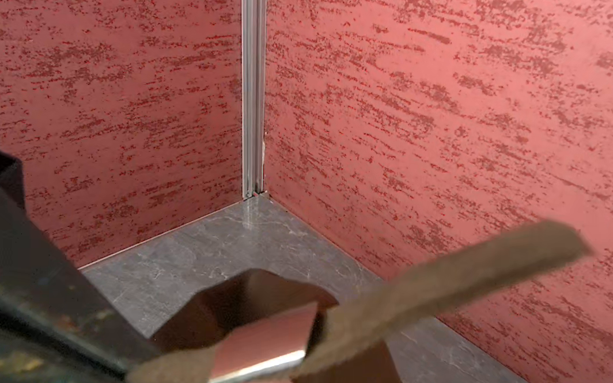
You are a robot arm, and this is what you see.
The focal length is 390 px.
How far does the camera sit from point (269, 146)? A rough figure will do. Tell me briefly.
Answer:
Measured from the camera, point (269, 146) is 0.85 meters away.
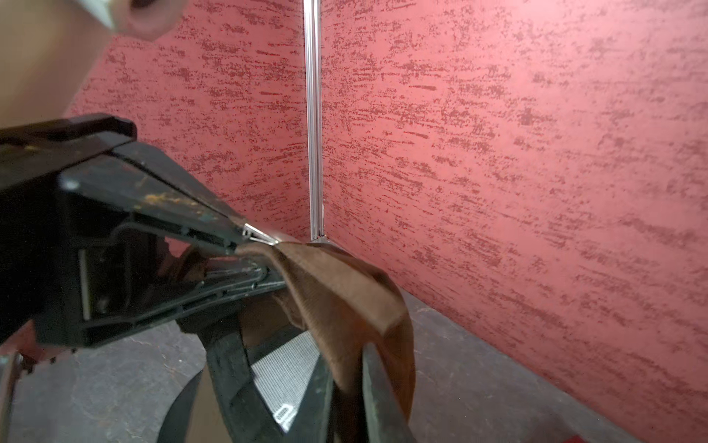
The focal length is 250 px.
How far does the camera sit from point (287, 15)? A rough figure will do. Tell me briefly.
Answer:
Measured from the camera, point (287, 15) is 0.63 meters away.
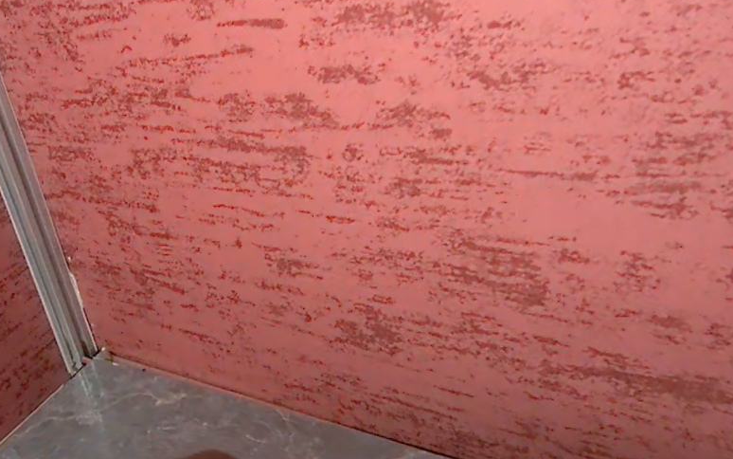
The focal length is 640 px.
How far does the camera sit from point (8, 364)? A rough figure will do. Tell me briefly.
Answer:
Measured from the camera, point (8, 364) is 0.73 meters away.
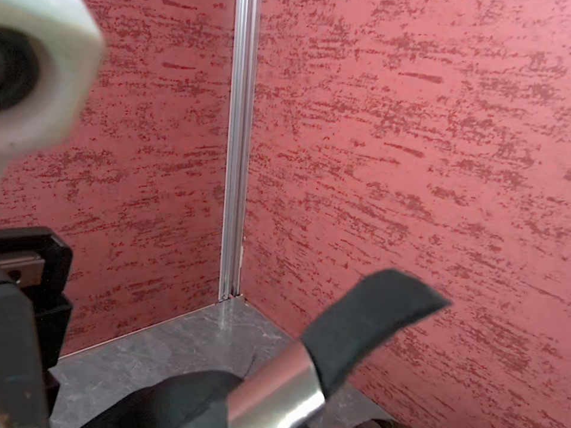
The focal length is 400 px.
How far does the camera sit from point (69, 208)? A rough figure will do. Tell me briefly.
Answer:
Measured from the camera, point (69, 208) is 0.65 meters away.
